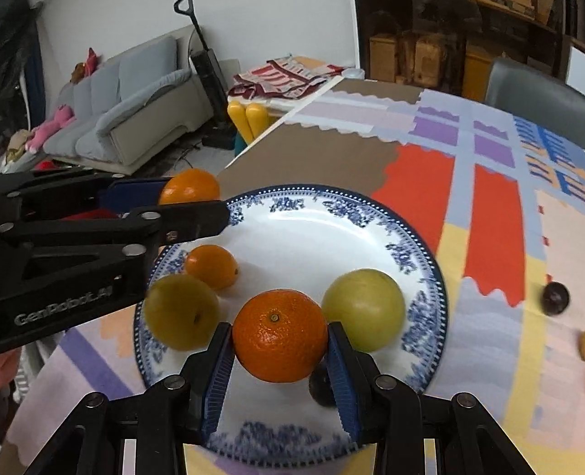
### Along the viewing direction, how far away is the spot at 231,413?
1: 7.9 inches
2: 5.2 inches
2

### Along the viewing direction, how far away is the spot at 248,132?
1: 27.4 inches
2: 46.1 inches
2

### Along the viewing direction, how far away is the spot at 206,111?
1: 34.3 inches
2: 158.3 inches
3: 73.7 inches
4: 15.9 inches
3

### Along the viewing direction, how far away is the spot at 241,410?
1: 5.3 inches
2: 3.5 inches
1

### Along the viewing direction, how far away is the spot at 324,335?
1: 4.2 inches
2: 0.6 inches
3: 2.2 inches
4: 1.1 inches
1

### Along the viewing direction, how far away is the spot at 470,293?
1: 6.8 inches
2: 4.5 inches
1

